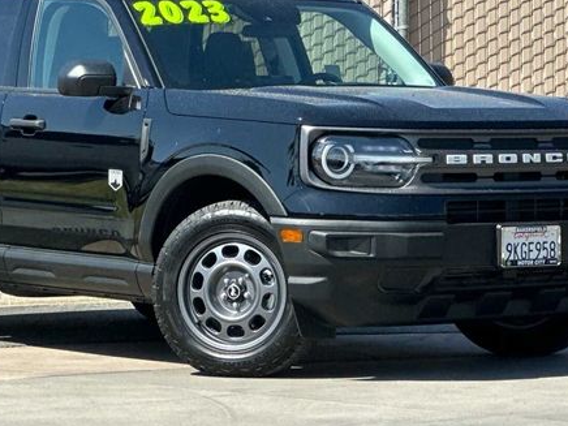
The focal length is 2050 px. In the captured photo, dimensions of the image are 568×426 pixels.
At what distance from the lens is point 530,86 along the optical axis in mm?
16017

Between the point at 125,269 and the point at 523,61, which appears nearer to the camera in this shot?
the point at 125,269

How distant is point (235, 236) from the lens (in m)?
9.15

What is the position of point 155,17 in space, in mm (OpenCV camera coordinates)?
(-621, -946, 9880)

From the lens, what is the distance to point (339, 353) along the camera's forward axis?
1017 centimetres

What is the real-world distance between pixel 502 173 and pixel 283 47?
152 centimetres

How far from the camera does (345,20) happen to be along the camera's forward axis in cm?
1061

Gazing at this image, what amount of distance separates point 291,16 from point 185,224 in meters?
1.58

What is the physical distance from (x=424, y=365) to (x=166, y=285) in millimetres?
1340

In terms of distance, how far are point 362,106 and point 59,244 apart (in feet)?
5.99

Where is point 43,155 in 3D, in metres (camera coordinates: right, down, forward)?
(-1.16, -0.28, 9.86)

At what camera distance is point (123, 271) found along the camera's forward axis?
956 cm

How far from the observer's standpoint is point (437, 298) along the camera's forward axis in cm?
896

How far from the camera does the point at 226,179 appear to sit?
9245mm

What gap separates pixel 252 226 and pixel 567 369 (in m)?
1.69

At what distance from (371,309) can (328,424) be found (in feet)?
4.08

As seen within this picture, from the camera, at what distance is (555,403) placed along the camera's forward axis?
832 cm

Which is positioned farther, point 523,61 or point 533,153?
point 523,61

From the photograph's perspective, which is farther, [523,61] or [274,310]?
[523,61]

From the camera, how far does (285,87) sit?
952 cm

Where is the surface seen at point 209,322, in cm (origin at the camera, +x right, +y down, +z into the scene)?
(-34, 49, 924)
